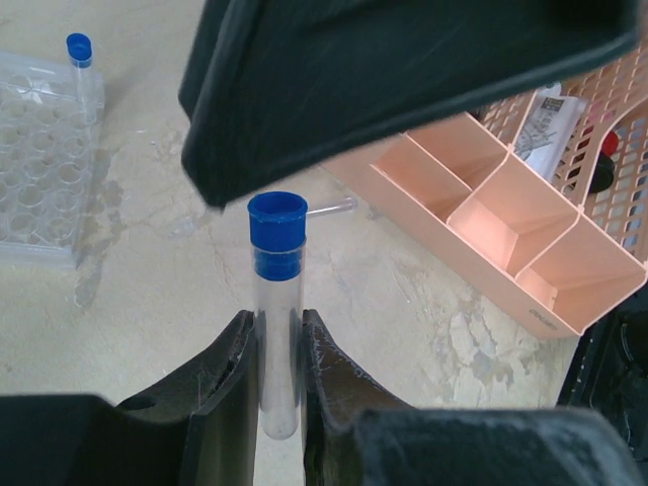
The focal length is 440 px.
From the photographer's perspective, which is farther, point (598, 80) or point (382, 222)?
point (598, 80)

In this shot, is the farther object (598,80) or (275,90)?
(598,80)

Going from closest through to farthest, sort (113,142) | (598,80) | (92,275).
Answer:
(92,275)
(113,142)
(598,80)

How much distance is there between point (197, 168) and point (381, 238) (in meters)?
0.319

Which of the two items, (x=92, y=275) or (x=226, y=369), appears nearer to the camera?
(x=226, y=369)

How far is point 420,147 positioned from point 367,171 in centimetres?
4.6

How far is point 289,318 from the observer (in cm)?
11.0

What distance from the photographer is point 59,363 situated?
0.263m

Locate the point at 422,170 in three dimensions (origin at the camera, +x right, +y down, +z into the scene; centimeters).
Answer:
(8.1, -6.0, 36.6)

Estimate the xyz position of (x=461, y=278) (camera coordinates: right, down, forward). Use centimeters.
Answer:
(12.7, 3.4, 41.1)

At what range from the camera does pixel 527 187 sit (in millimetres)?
371

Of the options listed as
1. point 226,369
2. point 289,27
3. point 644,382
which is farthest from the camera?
point 644,382

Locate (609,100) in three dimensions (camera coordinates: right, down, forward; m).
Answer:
(0.287, -0.143, 0.449)

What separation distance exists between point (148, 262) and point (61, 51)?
0.179 metres

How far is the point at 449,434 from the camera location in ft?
0.105

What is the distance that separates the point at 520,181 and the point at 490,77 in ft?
1.068

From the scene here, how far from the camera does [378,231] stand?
390 mm

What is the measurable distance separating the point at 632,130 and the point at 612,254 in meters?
0.218

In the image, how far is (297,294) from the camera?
0.343 feet

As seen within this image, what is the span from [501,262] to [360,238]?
0.133 metres

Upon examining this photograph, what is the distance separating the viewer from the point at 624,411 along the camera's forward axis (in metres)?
0.430

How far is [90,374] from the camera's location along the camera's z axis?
269 mm

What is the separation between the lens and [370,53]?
7.5cm
